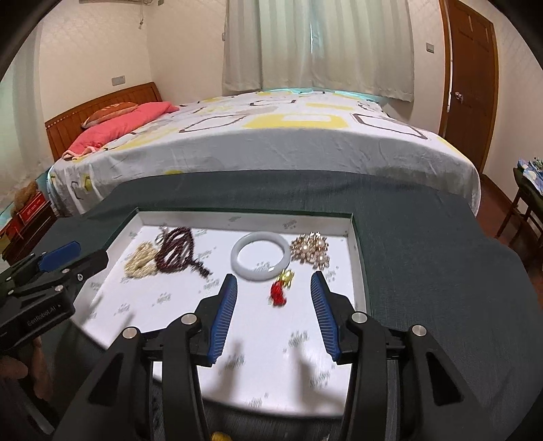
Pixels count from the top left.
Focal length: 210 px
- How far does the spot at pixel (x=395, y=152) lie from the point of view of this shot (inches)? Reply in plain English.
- The spot at pixel (x=395, y=152) sits about 15.0 inches away.
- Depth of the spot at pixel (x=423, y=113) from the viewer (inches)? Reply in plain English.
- Maybe 52.8 inches.
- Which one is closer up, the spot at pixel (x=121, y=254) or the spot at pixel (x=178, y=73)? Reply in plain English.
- Should be the spot at pixel (x=121, y=254).
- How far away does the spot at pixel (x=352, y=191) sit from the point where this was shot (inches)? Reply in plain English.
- Roughly 14.3 inches from the viewpoint.
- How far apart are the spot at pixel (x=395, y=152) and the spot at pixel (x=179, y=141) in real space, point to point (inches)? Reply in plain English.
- The distance is about 21.4 inches.
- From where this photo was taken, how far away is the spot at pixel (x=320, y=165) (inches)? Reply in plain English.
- The depth is 17.1 inches.
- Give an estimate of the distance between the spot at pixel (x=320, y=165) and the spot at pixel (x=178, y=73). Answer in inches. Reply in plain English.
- Straight line: 82.8 inches.
